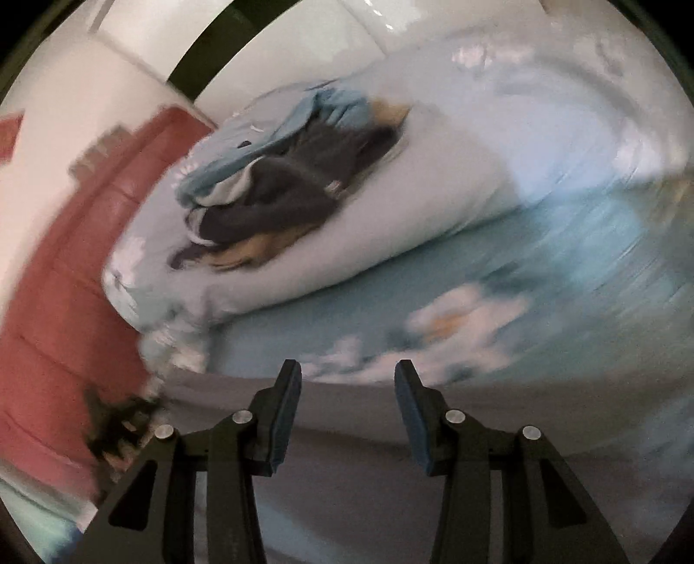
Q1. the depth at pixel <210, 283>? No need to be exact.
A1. Roughly 0.41 meters.

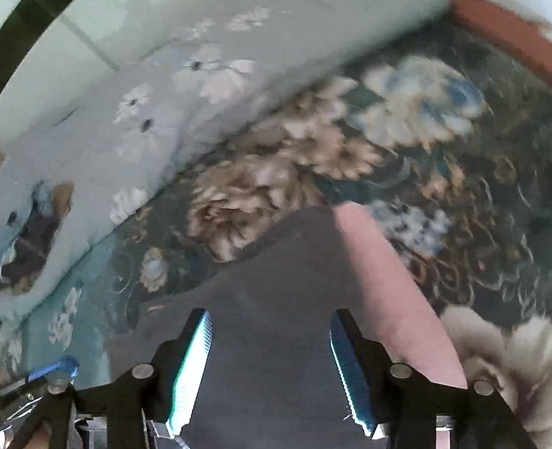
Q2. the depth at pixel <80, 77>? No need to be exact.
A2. Roughly 1.14 meters.

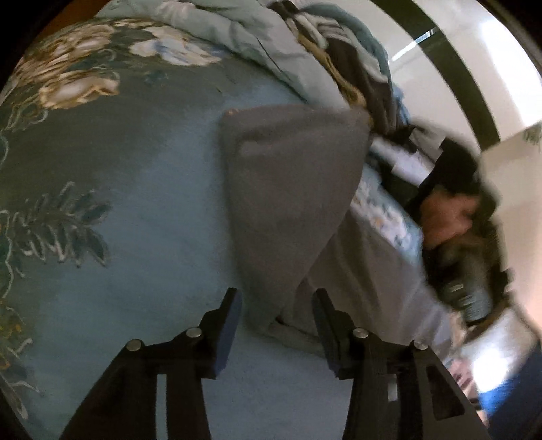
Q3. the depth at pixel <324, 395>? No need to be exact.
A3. Roughly 0.15 meters.

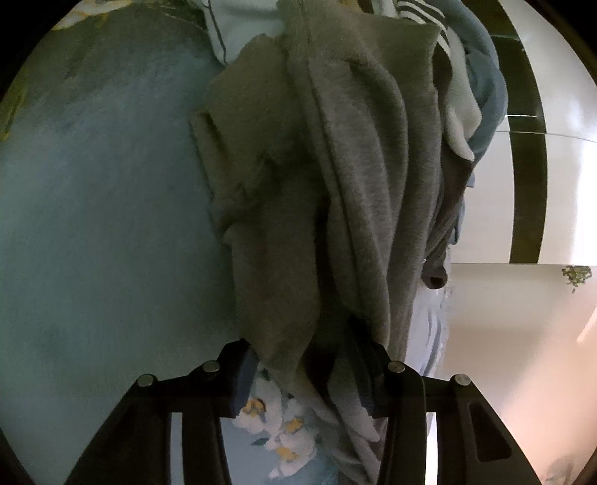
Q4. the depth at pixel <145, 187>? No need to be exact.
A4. Roughly 0.09 meters.

